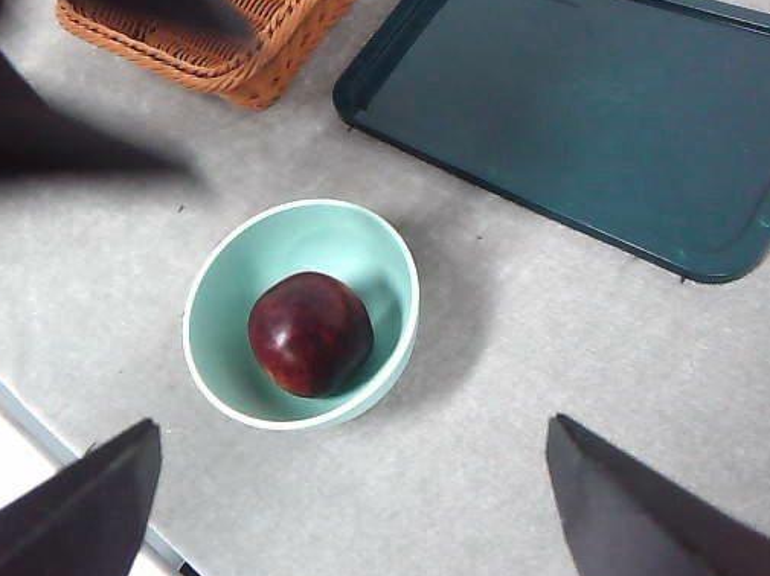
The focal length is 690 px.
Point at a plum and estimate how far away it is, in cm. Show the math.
Position in the image: (308, 332)
Edge pixels: (271, 288), (349, 377)
Apparent span = √((349 - 271)² + (377 - 288)²) = 118 px
Real span ≈ 5.8 cm
Distance from the camera = focal length × real span / apparent span = 690 × 5.8 / 118 = 33.9 cm
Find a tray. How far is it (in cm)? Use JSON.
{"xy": [586, 93], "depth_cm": 40.0}
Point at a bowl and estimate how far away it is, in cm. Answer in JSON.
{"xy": [298, 236], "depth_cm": 37.8}
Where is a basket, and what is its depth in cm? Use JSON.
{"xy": [287, 43], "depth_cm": 43.2}
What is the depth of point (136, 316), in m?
0.426
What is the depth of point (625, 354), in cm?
33.1
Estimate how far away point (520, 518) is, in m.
0.313
